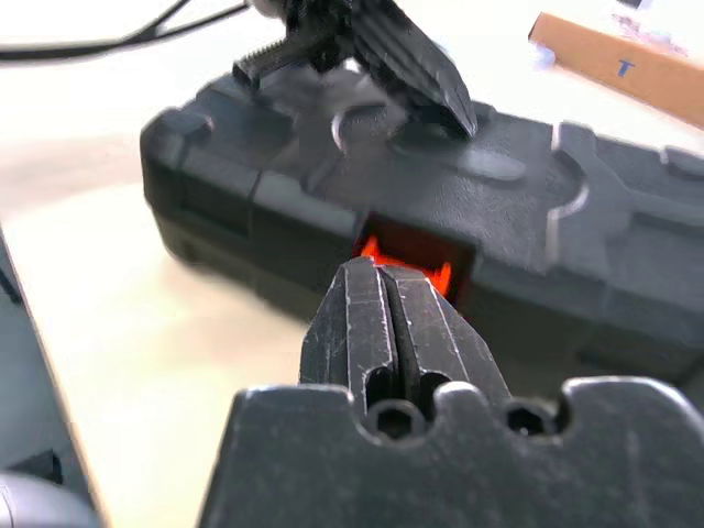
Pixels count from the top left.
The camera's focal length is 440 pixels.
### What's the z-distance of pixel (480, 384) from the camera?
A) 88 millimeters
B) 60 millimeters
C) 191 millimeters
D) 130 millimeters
B)

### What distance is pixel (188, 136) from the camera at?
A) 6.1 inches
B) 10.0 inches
A)

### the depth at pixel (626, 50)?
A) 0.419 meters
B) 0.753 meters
A)

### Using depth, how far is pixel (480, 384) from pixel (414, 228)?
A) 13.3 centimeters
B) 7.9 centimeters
B)

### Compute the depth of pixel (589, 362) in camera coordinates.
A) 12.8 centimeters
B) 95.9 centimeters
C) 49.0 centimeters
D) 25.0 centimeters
A)

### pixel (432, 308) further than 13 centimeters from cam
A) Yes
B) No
B)

